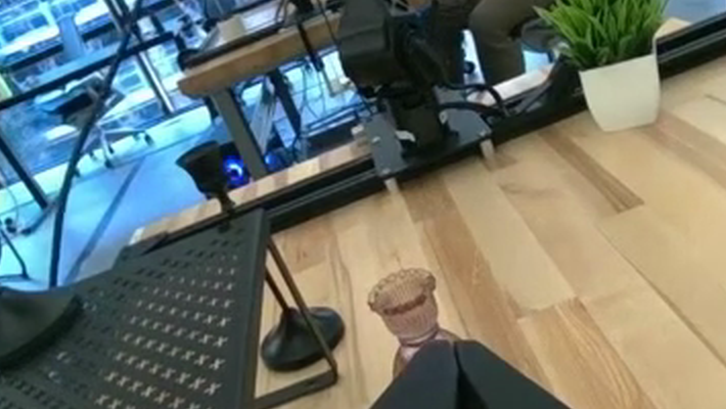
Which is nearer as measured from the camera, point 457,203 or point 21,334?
point 21,334

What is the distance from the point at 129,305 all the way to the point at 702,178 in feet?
1.457

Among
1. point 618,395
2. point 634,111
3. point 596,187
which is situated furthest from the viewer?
point 634,111

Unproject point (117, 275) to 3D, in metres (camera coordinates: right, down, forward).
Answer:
(-0.155, 0.045, 0.425)

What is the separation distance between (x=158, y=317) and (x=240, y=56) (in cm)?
159.9

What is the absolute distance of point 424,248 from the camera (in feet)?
1.987

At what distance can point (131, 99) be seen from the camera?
13.078 feet

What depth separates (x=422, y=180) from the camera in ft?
2.437

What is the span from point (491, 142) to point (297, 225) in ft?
0.786

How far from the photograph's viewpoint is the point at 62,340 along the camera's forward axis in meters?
0.372

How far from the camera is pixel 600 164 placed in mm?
619

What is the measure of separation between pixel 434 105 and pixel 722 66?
0.314 m

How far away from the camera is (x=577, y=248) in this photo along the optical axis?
512mm

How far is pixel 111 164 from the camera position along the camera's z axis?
14.879 feet

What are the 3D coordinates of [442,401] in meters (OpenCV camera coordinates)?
(0.010, 0.024, 0.079)

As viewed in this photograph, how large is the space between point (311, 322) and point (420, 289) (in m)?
0.157

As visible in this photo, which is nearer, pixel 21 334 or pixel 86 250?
pixel 21 334

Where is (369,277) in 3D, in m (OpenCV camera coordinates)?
(0.006, 0.066, 0.599)

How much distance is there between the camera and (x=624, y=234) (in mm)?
506

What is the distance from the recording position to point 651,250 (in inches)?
18.69

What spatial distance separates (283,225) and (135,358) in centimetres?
45.5

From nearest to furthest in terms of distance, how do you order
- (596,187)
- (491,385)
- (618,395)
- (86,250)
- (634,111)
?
(491,385) < (618,395) < (596,187) < (634,111) < (86,250)

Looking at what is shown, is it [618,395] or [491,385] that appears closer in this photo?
[491,385]
